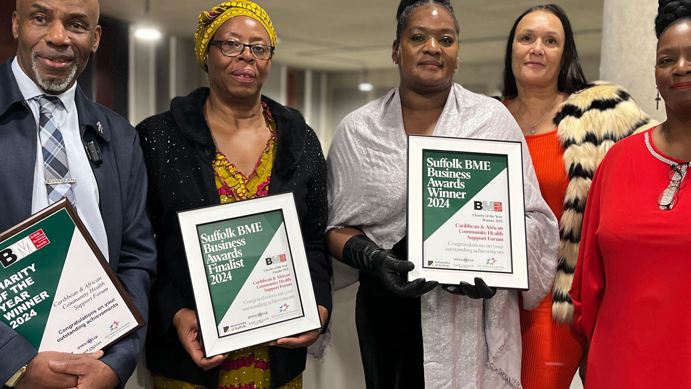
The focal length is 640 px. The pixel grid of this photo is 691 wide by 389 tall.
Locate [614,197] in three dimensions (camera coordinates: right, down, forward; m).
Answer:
(0.75, 0.01, 1.80)

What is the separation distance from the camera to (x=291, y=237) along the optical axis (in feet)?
5.94

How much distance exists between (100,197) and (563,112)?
5.34 feet

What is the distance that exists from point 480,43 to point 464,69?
389 cm

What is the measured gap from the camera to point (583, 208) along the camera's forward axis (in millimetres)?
2193

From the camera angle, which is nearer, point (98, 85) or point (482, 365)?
point (482, 365)

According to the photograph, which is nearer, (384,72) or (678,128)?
(678,128)

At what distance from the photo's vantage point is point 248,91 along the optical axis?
6.42 feet

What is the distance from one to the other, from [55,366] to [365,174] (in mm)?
1024

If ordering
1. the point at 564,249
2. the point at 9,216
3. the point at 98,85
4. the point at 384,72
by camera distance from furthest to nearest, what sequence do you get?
the point at 384,72 → the point at 98,85 → the point at 564,249 → the point at 9,216

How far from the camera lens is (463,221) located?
72.0 inches

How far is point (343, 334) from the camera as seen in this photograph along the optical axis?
2.57 metres

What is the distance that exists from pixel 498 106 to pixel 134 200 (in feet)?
3.84

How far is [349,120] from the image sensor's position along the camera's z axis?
213cm

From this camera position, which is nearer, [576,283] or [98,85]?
[576,283]

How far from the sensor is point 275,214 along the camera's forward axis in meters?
1.79

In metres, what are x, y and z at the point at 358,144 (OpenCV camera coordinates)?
(0.04, -0.16, 2.08)

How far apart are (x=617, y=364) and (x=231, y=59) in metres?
1.41

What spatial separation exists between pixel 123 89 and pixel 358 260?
36.5 feet

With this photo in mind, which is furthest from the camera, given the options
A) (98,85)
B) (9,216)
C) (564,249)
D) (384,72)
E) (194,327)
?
(384,72)

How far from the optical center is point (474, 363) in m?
1.97

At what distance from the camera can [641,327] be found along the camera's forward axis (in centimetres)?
170

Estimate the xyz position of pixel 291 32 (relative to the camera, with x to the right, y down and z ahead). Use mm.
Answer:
(-1092, -3291, 12924)
